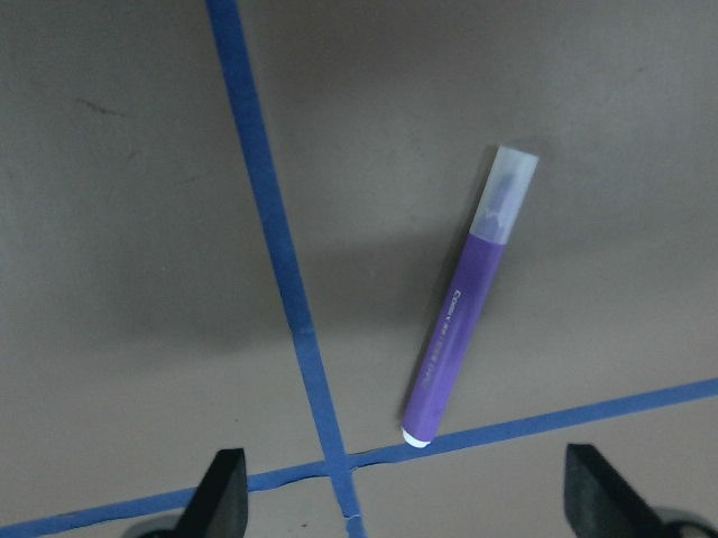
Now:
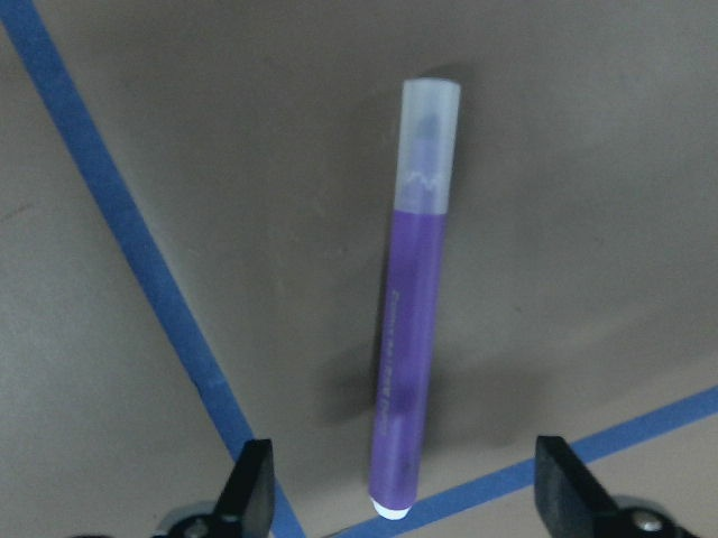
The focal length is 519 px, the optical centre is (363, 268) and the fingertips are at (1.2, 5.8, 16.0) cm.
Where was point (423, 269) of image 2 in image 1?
[482, 280]
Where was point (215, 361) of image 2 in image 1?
[310, 315]
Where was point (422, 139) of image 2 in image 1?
[503, 190]
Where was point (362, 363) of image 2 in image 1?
[413, 332]
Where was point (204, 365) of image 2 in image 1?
[301, 317]
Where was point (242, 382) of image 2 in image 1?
[326, 332]
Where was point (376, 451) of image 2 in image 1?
[415, 398]
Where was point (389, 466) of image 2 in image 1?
[424, 410]
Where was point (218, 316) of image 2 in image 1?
[318, 284]
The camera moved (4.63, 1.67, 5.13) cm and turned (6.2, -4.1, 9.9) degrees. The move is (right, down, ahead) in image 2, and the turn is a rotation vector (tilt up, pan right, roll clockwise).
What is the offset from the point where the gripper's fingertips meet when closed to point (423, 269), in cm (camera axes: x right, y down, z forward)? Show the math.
Same point in image 1: (482, 280)
Lens distortion: small
Corrected for the turn = (482, 280) rotated by (-6.2, 4.1, -9.9) degrees = (528, 313)
Disparity in x = 528 - 423 = 105 px
Pixels from centre = 528 - 363 = 165 px
Depth = (focal length * move right - pixels from centre * move ahead) / disparity = (519 * 4.63 - 165 * 5.13) / 105 = (2402.97 - 846.45) / 105 = 1556.52 / 105 = 14.8 cm
Right of the camera = (x - centre x) * depth / focal length = (423 - 363) * 14.8 / 519 = 1.7 cm
Down from the camera = (y - centre y) * depth / focal length = (269 - 268) * 14.8 / 519 = 0.0 cm
From the fingertips = (right, down, depth) - fingertips = (1.7, 0.0, 14.8) - (1.2, 5.8, 16.0) = (0.5, -5.8, -1.2) cm
Would closing now pinch that exact spot? no
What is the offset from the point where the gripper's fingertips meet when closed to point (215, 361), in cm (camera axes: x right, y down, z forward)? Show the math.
Same point in image 1: (310, 315)
Lens distortion: small
Corrected for the turn = (310, 315) rotated by (-6.2, 4.1, -9.9) degrees = (360, 377)
Disparity in x = 360 - 215 = 145 px
Pixels from centre = 360 - 363 = -3 px
Depth = (focal length * move right - pixels from centre * move ahead) / disparity = (519 * 4.63 - (-3) * 5.13) / 145 = (2402.97 - (-15.39)) / 145 = 2418.36 / 145 = 16.7 cm
Right of the camera = (x - centre x) * depth / focal length = (215 - 363) * 16.7 / 519 = -4.8 cm
Down from the camera = (y - centre y) * depth / focal length = (361 - 268) * 16.7 / 519 = 3.0 cm
From the fingertips = (right, down, depth) - fingertips = (-4.8, 3.0, 16.7) - (1.2, 5.8, 16.0) = (-6.0, -2.8, 0.7) cm
Would closing now pinch that exact spot? no
